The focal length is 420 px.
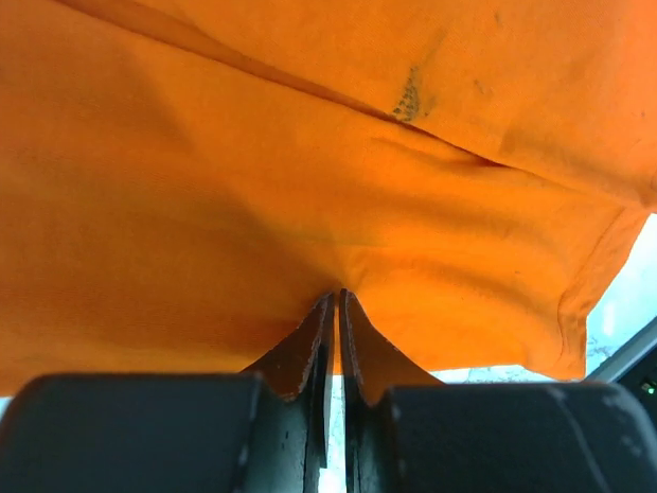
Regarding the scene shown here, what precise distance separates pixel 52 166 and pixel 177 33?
42 millimetres

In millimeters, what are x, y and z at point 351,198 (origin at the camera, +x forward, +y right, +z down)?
(132, 7, -15)

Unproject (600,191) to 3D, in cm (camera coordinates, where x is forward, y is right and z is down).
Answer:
(18.5, 12.4, -2.5)

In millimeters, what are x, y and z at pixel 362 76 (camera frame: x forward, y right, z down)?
(119, 10, -48)

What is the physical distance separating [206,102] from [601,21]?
0.473 feet

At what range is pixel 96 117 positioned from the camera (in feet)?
0.314

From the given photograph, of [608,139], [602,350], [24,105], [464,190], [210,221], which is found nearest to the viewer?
[24,105]

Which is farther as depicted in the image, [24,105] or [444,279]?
[444,279]

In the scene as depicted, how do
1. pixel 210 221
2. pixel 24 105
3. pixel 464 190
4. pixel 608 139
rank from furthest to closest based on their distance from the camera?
pixel 608 139 → pixel 464 190 → pixel 210 221 → pixel 24 105

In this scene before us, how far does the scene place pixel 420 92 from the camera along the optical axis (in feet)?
0.419

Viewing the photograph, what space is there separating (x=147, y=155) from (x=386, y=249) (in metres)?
0.083

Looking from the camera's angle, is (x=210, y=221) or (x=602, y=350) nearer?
(x=210, y=221)

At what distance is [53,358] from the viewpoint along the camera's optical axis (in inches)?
4.49

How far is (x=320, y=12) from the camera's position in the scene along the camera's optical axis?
106 mm

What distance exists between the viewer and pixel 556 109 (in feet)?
0.513

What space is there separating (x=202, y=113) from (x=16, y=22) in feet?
0.127

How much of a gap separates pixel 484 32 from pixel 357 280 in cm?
9.1

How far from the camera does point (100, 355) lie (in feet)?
0.389

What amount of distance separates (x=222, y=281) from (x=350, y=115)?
6.3 centimetres

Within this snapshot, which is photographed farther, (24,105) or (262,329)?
(262,329)

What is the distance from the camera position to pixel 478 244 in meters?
0.167

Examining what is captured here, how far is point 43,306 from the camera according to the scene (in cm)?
10.7

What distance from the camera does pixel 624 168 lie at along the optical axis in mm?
190
